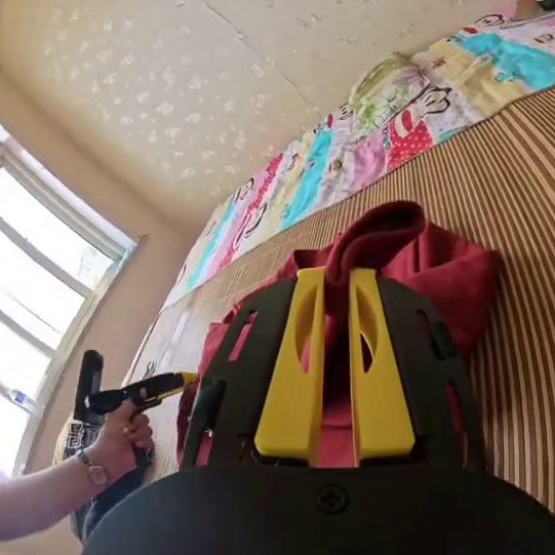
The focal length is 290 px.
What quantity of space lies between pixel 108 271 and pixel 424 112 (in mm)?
2168

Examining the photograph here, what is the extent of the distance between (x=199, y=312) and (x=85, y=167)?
5.738ft

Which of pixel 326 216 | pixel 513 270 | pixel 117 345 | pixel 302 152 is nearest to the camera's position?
pixel 513 270

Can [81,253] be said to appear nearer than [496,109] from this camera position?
No

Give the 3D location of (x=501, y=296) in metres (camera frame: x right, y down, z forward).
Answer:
(0.209, 0.019, 0.217)

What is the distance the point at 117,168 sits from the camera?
1.875 metres

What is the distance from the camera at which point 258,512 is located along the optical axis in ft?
0.143

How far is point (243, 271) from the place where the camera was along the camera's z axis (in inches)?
31.95

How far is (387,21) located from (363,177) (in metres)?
0.817

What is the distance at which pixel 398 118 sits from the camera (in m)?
0.648

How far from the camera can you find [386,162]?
568 mm

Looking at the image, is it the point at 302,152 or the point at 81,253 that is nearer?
the point at 302,152

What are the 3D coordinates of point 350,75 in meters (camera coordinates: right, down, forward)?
(0.275, -0.866, 1.025)

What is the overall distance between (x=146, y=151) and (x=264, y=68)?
97.9 cm

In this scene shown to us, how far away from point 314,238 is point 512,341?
0.461m

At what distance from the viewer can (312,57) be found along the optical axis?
101.8cm

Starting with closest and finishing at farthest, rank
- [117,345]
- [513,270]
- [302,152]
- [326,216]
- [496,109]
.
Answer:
[513,270]
[496,109]
[326,216]
[302,152]
[117,345]

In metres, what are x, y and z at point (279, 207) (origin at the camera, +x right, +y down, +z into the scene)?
(0.003, -0.219, 0.896)

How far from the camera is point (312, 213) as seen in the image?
69.0 centimetres

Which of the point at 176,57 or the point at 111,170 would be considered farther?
the point at 111,170

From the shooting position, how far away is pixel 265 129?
1367 mm

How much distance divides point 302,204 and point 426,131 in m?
0.378

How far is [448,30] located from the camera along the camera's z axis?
0.724 m
